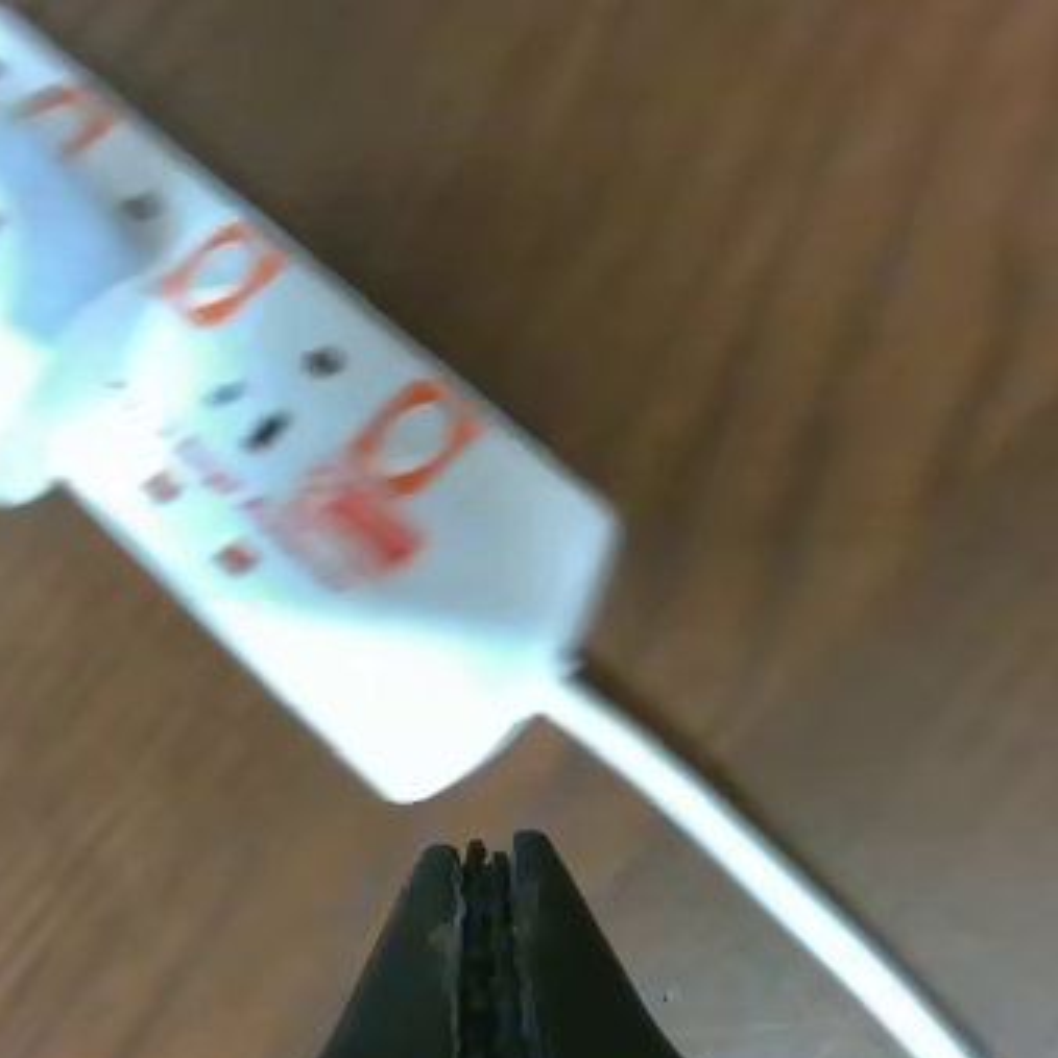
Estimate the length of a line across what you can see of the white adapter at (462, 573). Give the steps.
Actual size ≈ 6.6 cm
Opposite edges: (326, 739), (555, 461)
Size in the image = √((555 − 326)² + (739 − 461)²) = 360 px
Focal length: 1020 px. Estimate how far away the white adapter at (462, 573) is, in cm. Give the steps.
Distance from the camera = focal length × actual size ÷ size in the image = 1020 × 6.6 ÷ 360 = 18.7 cm
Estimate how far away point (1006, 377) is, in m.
0.185
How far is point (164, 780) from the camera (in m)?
0.223
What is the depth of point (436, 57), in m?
0.220
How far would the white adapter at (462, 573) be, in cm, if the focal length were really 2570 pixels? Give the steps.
Distance from the camera = focal length × actual size ÷ size in the image = 2570 × 6.6 ÷ 360 = 47.1 cm
